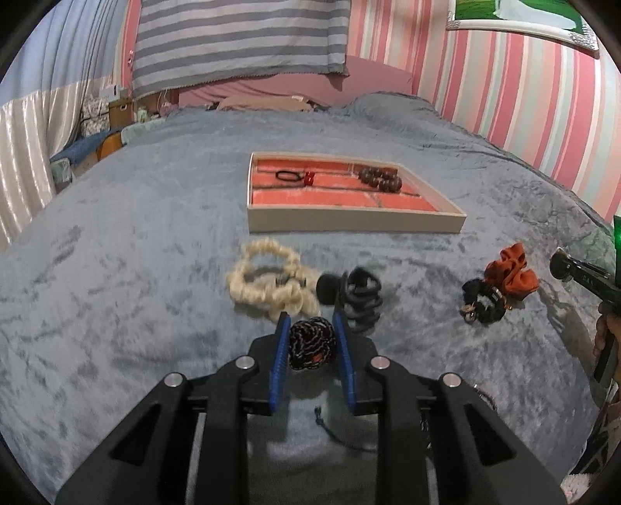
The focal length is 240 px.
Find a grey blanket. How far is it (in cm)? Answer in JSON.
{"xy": [115, 297], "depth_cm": 17.0}
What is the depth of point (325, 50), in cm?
136.7
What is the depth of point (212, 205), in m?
0.317
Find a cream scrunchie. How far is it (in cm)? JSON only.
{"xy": [296, 297], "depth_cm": 18.5}
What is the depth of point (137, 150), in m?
0.558
